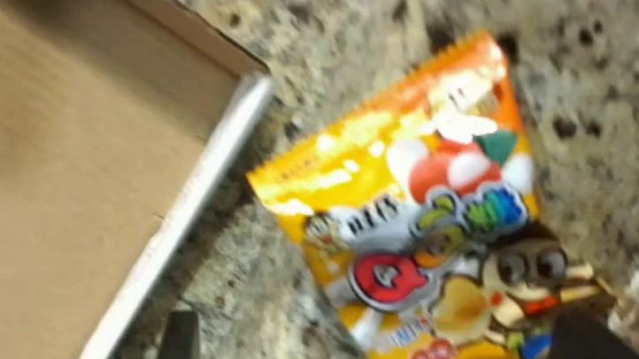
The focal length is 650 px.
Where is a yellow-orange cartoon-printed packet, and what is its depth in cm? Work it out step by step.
Position in the image: (402, 195)
Edges: (335, 304), (535, 179)
Apparent span = √((535 − 335)² + (304 − 179)²) = 236 px
Real span ≈ 7.5 cm
Depth = focal length × real span / apparent span = 650 × 7.5 / 236 = 20.7 cm
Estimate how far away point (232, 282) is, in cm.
34.4
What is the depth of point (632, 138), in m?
0.235
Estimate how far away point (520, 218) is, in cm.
20.8
